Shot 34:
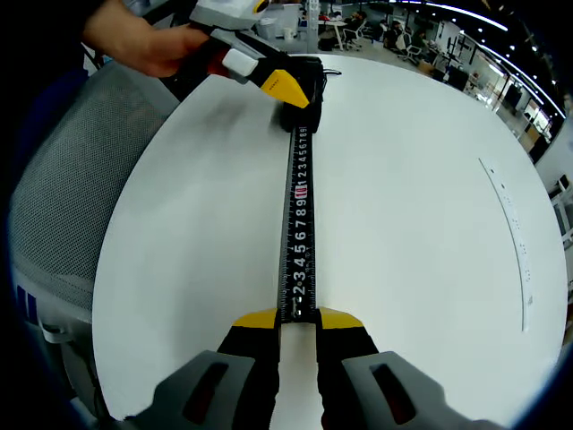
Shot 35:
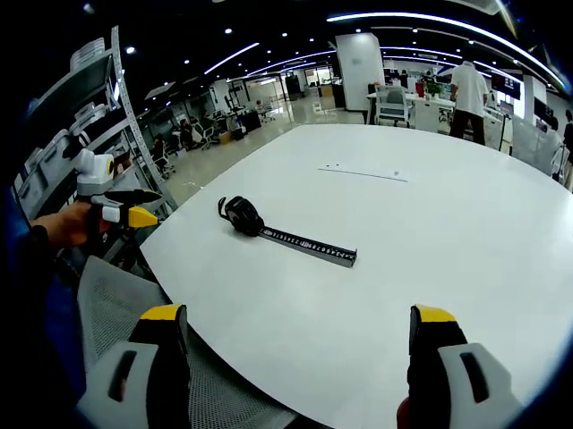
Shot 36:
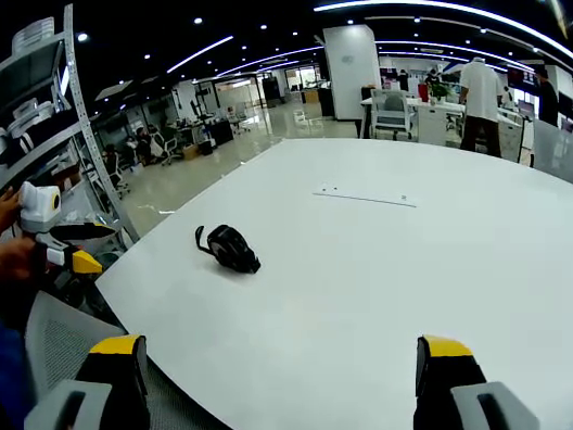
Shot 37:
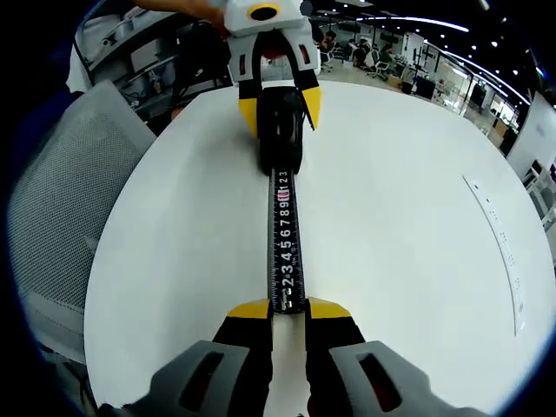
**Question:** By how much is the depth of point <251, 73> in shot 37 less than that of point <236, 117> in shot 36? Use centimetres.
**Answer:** 560.8

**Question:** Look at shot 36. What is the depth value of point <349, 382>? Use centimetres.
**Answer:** 22.8

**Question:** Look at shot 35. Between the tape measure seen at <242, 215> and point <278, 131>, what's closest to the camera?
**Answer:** tape measure seen at <242, 215>

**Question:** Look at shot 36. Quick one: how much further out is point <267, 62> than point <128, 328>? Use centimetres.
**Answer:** 546.5

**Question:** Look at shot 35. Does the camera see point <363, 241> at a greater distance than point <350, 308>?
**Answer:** yes

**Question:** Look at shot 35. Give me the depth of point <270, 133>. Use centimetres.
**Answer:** 443.2

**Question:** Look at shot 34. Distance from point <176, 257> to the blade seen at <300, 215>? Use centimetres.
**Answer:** 11.9

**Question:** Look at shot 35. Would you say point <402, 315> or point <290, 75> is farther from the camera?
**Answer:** point <290, 75>

